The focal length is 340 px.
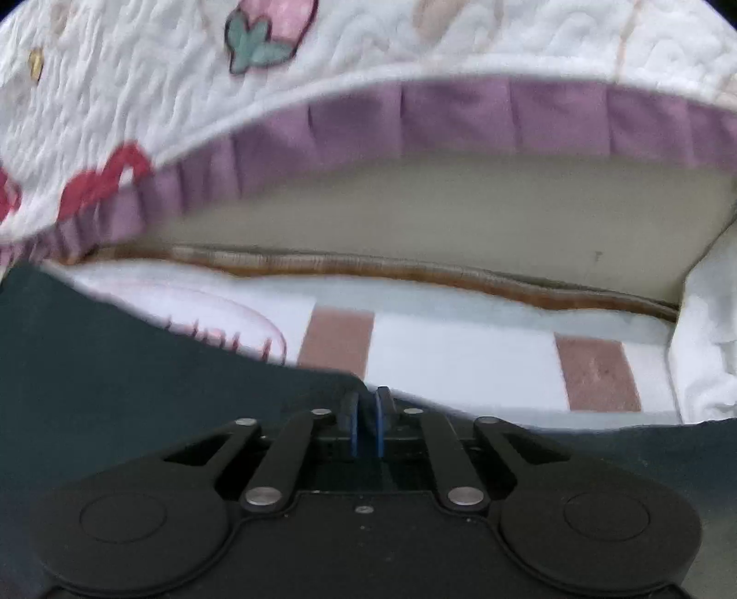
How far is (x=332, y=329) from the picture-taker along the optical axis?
0.249 meters

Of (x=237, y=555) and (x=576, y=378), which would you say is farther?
(x=576, y=378)

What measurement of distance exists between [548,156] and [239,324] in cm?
25.4

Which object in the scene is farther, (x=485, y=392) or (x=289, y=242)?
(x=289, y=242)

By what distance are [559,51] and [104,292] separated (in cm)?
42.6

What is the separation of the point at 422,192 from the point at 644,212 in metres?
0.185

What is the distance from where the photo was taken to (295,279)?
0.285 meters

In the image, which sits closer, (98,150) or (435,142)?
(435,142)

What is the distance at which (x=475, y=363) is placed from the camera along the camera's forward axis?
0.739 feet

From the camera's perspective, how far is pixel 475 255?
256 millimetres

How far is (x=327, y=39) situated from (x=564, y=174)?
17.5 centimetres

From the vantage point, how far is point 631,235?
8.38 inches

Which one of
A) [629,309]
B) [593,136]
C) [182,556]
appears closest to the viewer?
[182,556]

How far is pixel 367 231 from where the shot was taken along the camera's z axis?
0.832 ft

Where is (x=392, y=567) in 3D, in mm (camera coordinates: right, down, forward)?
(4, 37, 40)

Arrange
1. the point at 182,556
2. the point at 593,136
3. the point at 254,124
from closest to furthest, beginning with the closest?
the point at 182,556 → the point at 593,136 → the point at 254,124

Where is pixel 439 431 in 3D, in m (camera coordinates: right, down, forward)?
(0.020, 0.031, 0.084)

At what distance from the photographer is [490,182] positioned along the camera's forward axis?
207 millimetres

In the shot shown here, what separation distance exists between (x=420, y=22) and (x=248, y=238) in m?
0.211

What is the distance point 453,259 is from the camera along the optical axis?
26.3cm

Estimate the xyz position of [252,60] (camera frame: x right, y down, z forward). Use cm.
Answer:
(-6.9, -15.6, 16.0)

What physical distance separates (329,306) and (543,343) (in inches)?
6.61

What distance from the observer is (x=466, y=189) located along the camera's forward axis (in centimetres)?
21.5
